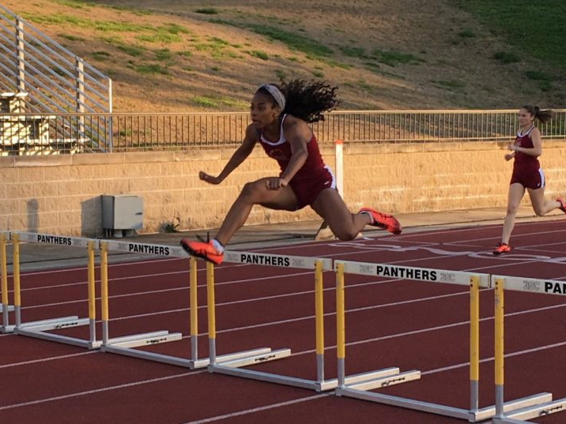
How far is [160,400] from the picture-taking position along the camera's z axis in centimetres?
875

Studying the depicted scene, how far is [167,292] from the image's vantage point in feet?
47.0

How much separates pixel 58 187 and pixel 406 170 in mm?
7877

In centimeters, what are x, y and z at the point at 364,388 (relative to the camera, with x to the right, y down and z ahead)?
(57, 125, 894)

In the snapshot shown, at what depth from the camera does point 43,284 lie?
15186 mm

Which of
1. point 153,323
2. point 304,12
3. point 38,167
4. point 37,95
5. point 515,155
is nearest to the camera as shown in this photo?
point 153,323

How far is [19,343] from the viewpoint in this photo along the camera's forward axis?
36.5ft

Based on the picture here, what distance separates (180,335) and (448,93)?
3710cm

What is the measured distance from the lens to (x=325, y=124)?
79.7ft

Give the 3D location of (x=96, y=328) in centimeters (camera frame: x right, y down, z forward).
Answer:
(-175, 109, 1180)

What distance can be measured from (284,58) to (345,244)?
2494 cm

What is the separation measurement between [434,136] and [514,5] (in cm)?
4168

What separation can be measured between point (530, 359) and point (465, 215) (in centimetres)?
1453

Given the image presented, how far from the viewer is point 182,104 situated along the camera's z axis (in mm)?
34436

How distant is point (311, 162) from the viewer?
9453mm

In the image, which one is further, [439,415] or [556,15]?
[556,15]

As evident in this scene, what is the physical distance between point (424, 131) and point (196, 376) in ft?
53.1

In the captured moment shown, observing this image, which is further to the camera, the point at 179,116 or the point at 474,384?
the point at 179,116

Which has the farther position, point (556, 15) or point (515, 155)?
point (556, 15)

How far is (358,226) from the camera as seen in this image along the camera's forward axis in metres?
9.71

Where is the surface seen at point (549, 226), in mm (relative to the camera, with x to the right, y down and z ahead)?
(4766, 254, 22534)

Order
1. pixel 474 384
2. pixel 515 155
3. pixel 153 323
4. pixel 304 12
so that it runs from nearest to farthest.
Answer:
pixel 474 384, pixel 153 323, pixel 515 155, pixel 304 12

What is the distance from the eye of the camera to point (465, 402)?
861 centimetres
